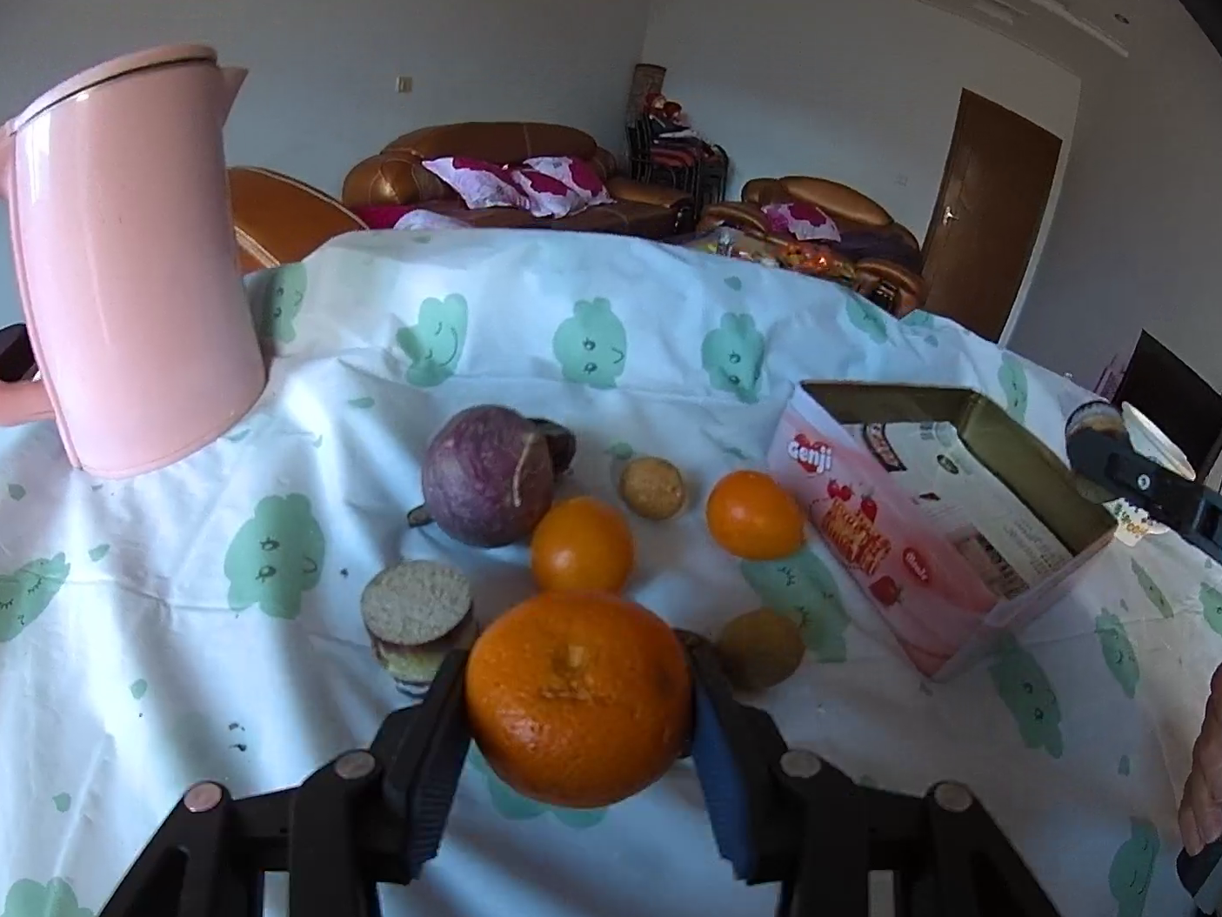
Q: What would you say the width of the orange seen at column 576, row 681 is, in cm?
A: 4.3 cm
